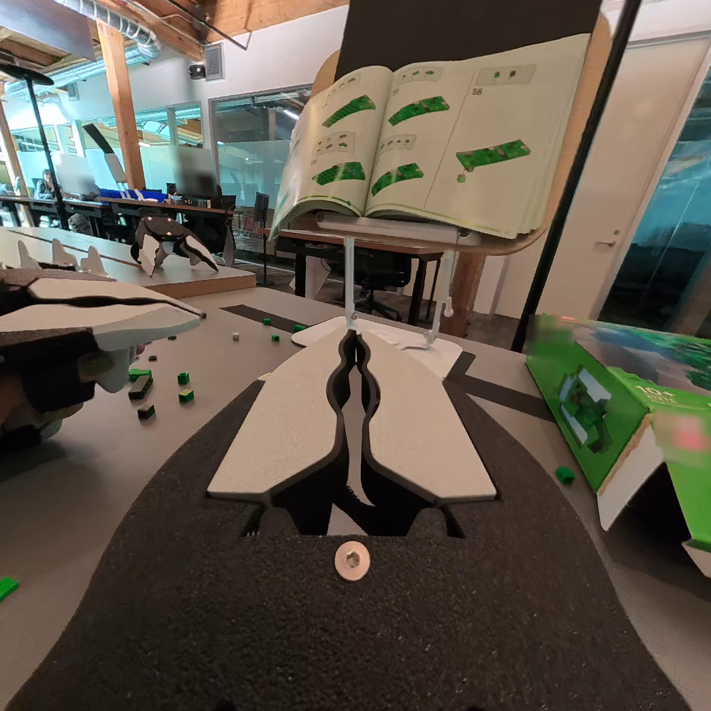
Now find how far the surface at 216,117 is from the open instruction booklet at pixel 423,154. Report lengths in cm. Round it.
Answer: 623 cm.
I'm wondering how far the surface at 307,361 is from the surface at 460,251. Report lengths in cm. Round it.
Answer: 30 cm.
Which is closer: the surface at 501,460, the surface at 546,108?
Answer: The surface at 501,460.
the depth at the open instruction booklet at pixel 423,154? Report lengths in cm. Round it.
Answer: 32 cm.
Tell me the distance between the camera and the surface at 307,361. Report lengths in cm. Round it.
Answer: 10 cm.
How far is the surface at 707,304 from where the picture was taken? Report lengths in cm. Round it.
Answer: 254 cm.
